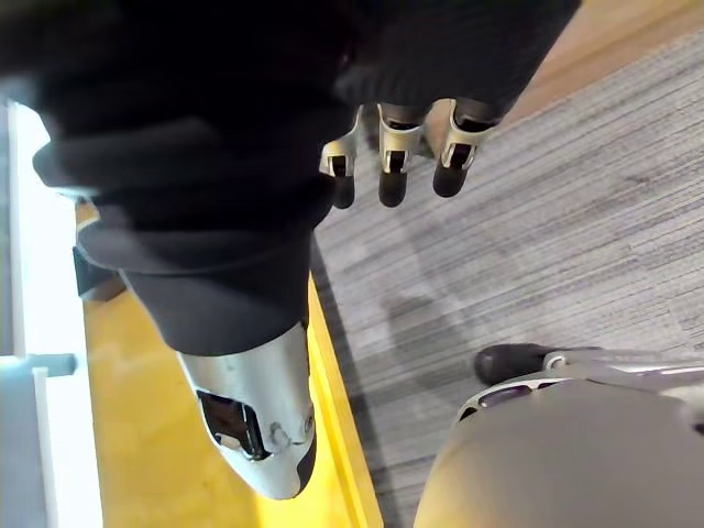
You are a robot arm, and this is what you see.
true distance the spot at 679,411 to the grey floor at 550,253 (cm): 43.6
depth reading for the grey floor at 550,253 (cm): 54.6
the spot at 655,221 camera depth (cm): 50.0
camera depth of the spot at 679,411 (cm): 16.0
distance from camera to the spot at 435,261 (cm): 61.5
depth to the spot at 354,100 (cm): 6.2
